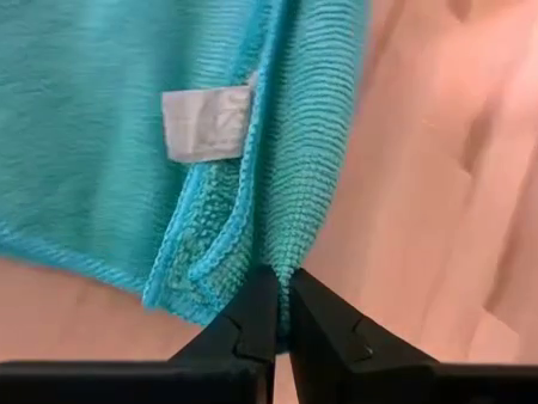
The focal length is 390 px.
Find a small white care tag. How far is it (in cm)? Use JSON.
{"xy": [207, 115], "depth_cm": 11.2}
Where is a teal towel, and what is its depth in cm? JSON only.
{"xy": [22, 171], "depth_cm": 10.4}
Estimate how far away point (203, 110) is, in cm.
11.2
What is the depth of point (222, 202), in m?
0.113
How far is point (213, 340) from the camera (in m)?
0.065
